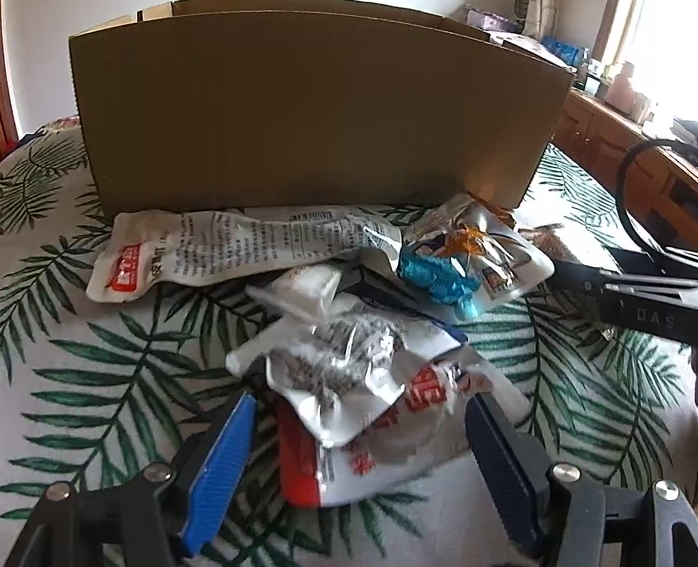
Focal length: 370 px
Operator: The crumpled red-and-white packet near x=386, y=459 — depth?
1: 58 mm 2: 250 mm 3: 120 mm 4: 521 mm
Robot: 3
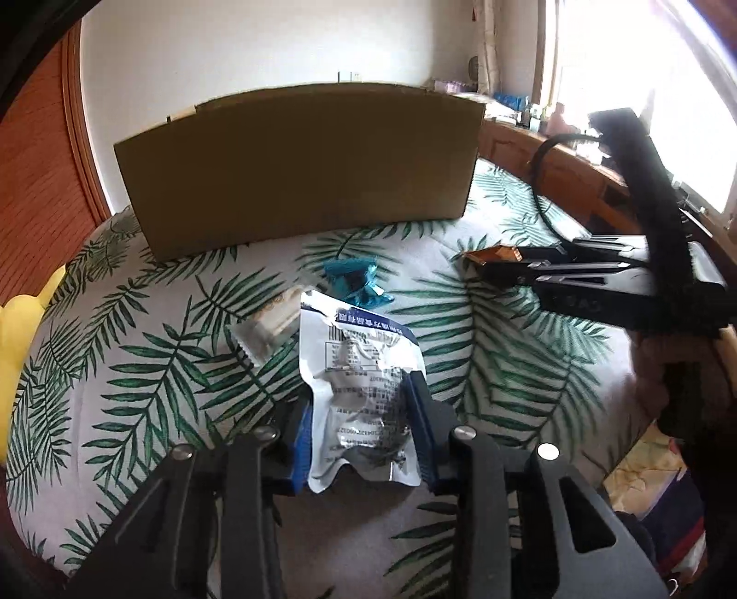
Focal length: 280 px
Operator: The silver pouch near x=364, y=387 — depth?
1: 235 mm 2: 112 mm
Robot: 2
